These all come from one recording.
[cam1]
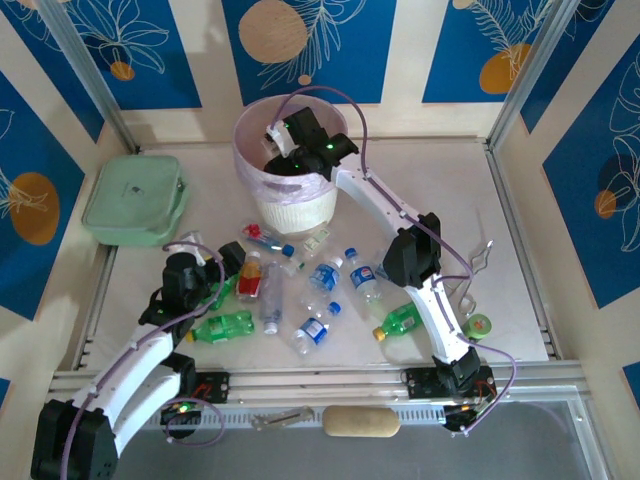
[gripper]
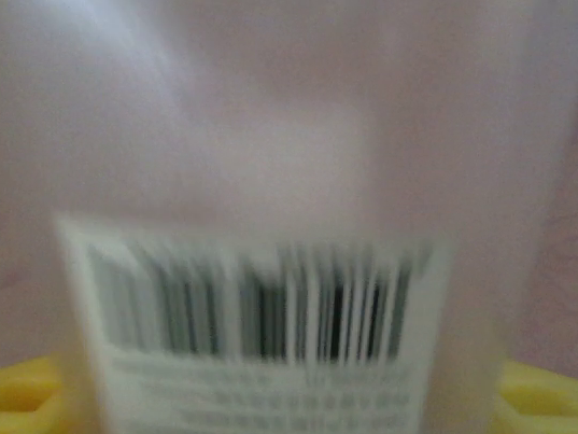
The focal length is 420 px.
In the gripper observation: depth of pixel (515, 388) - 7.3 centimeters
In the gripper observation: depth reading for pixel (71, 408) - 6.4 centimeters
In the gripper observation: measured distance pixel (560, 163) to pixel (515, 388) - 12.1 centimeters
